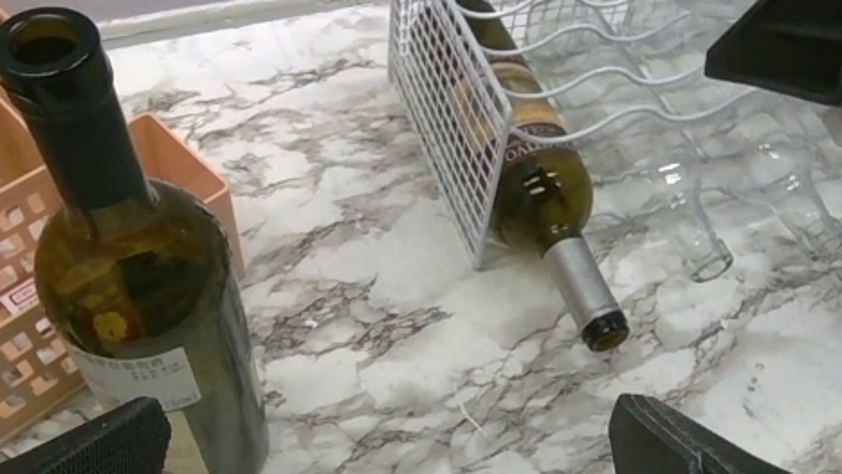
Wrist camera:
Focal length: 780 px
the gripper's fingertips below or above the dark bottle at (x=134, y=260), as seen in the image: below
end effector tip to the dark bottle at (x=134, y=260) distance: 6.3 inches
